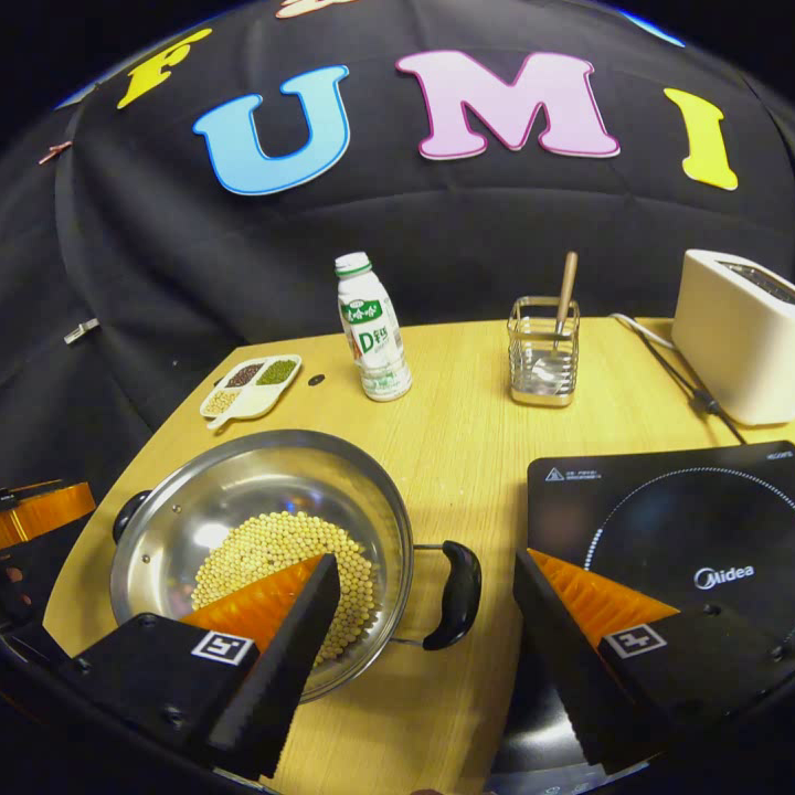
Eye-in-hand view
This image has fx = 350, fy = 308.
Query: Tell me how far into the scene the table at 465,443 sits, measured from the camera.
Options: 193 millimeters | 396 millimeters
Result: 396 millimeters
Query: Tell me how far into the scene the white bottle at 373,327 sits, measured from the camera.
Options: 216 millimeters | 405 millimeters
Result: 405 millimeters
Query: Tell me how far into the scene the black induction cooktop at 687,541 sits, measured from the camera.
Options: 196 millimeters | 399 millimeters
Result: 196 millimeters
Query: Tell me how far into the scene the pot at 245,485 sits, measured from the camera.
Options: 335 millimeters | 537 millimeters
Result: 335 millimeters
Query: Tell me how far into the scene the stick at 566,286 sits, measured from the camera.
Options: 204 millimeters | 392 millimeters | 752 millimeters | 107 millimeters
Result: 392 millimeters
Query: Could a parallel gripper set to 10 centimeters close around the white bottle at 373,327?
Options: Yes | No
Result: Yes
